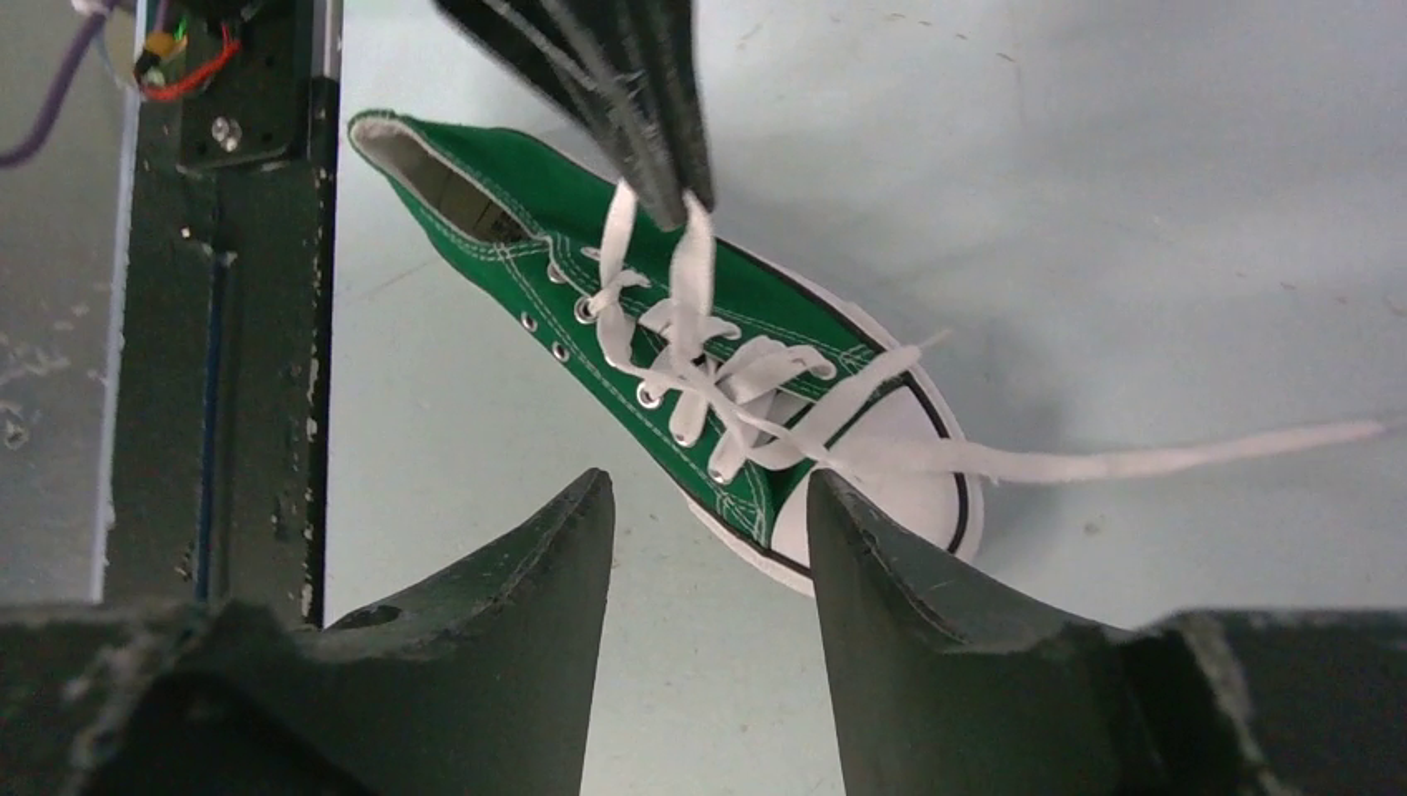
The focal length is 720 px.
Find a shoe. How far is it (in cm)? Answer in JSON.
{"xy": [754, 380], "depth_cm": 22.8}
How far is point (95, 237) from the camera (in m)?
0.378
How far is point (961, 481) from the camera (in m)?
0.230
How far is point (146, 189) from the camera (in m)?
0.371
